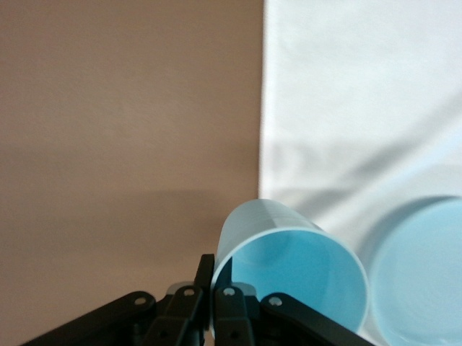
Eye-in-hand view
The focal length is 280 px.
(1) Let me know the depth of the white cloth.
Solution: About 271 mm.
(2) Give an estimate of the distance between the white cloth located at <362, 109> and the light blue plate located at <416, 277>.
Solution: 186 mm or so.
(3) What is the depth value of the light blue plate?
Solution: About 292 mm.
